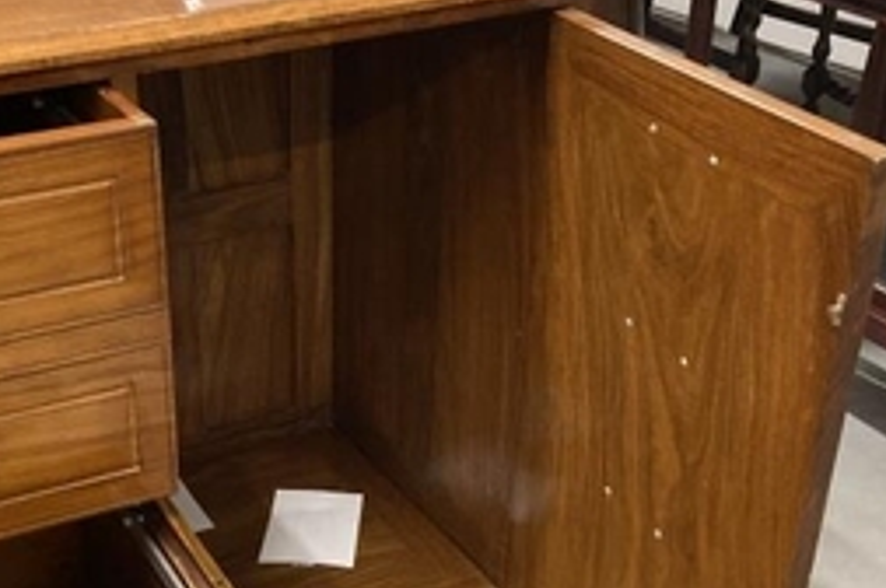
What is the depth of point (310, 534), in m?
1.60
